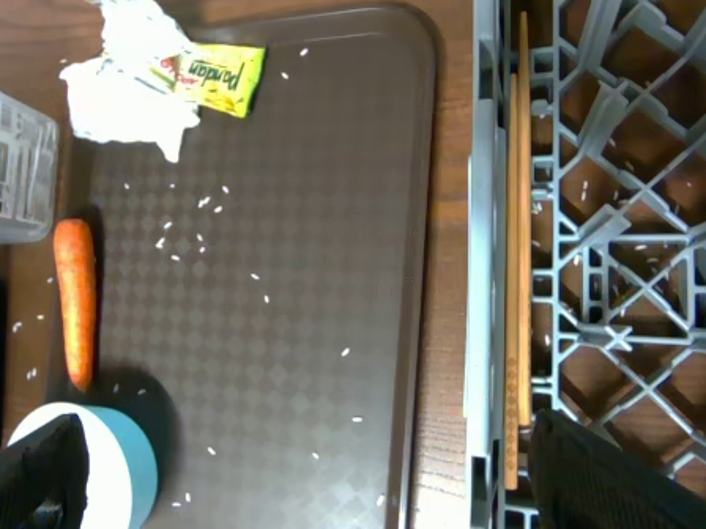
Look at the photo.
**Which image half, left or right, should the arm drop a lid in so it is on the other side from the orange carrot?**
right

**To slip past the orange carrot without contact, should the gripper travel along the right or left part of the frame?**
right

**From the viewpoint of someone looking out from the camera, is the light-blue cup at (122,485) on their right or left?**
left

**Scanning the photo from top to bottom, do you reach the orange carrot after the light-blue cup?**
no

